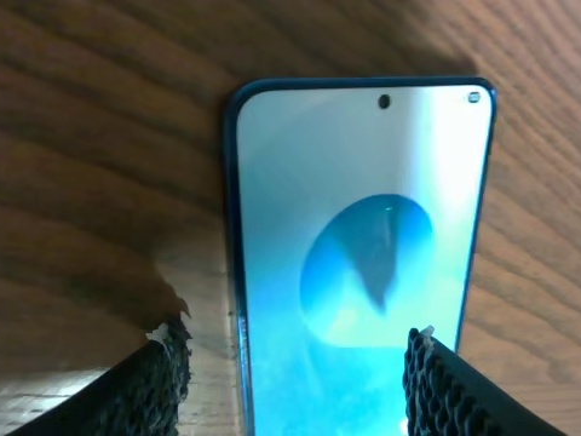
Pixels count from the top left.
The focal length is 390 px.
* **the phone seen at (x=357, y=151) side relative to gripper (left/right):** right
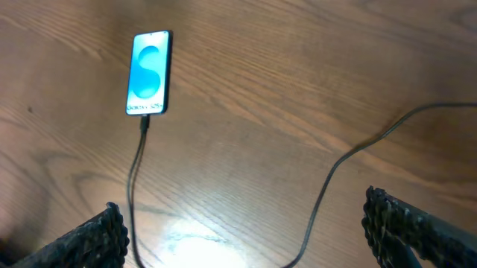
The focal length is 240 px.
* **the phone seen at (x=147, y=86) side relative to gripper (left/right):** left
